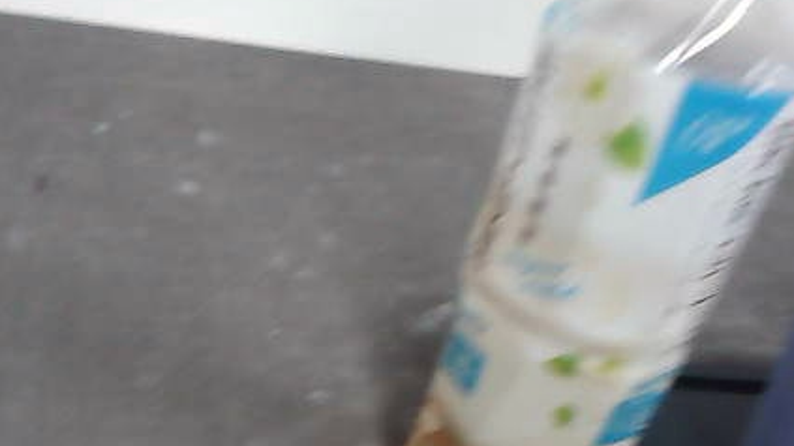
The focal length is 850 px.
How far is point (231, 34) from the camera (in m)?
0.676
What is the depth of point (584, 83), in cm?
19.1
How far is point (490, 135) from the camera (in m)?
0.619
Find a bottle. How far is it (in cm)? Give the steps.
Pixel: (652, 133)
Edge pixels: (491, 185), (729, 267)
Apparent span = sqrt((729 - 491)**2 + (267 - 185)**2) = 252 px
Physical span ~ 6.0 cm
Depth = focal length * physical span / apparent span = 850 * 6.0 / 252 = 20.2 cm
